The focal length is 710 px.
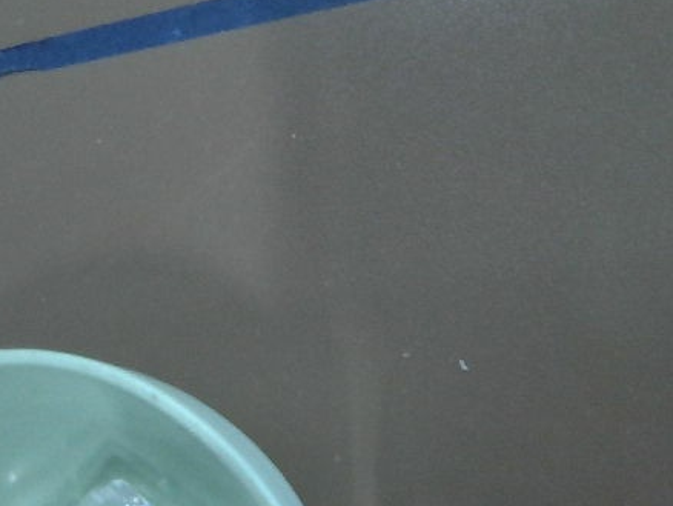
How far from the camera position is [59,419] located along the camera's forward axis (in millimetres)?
183

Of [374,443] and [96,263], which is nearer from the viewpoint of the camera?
[374,443]

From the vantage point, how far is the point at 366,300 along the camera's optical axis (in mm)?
181

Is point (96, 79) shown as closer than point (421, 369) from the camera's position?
No

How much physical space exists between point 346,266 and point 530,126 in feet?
0.185

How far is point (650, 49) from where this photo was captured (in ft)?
0.563

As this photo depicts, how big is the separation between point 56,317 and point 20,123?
6.0 cm

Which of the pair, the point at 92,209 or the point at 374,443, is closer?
the point at 374,443

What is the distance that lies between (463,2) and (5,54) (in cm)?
13.6

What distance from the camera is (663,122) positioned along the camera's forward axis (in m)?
0.170

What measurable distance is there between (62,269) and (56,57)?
6.3 centimetres

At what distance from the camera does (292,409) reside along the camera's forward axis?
183mm

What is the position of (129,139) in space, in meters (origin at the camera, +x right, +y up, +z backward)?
(-0.059, 0.032, -0.199)

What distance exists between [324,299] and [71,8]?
116mm

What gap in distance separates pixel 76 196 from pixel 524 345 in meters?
0.130

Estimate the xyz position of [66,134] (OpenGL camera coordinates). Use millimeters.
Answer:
(-79, 35, -204)

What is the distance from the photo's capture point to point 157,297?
7.64 inches

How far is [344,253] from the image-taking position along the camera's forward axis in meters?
0.183

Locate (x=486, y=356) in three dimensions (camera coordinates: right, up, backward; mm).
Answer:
(36, -25, -174)

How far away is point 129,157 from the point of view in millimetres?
199

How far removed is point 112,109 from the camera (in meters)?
0.201
